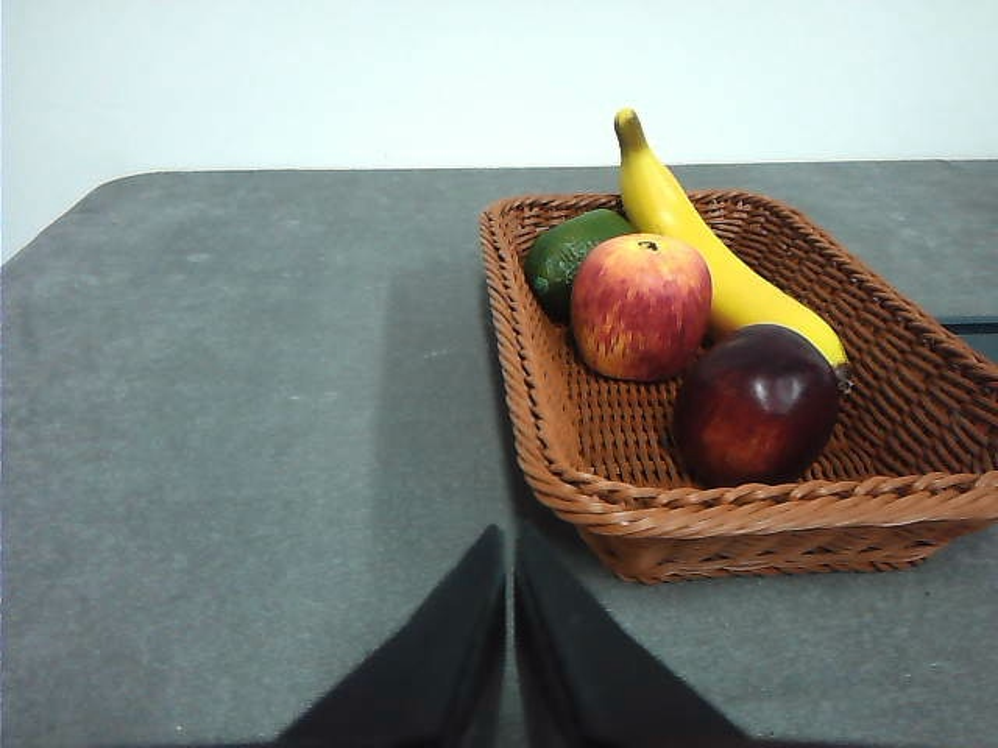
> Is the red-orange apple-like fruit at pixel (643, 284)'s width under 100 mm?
yes
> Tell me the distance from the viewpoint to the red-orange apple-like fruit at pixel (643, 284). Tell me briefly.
329 mm, roughly.
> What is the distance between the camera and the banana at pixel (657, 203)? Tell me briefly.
Depth: 410 mm.
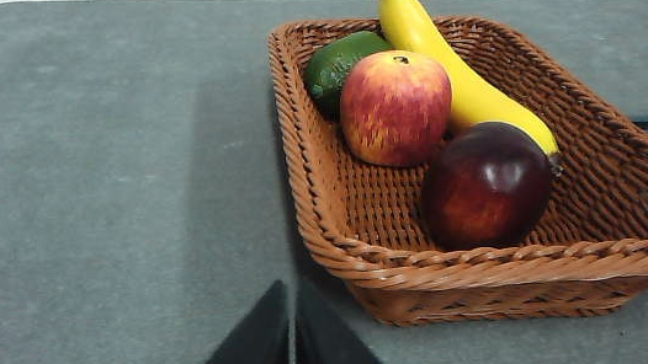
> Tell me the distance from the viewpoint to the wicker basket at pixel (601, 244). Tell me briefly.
226 mm, roughly.
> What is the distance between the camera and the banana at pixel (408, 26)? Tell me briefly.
Depth: 411 mm.
